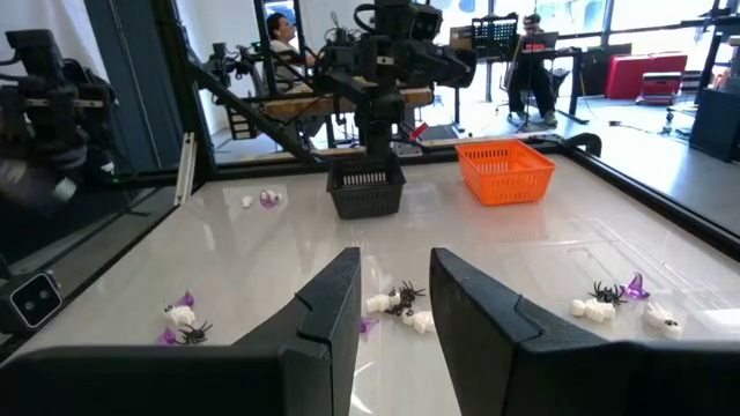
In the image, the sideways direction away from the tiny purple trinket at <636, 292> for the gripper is left.
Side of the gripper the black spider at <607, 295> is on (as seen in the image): right
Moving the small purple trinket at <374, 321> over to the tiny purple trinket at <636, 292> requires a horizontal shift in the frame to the right.
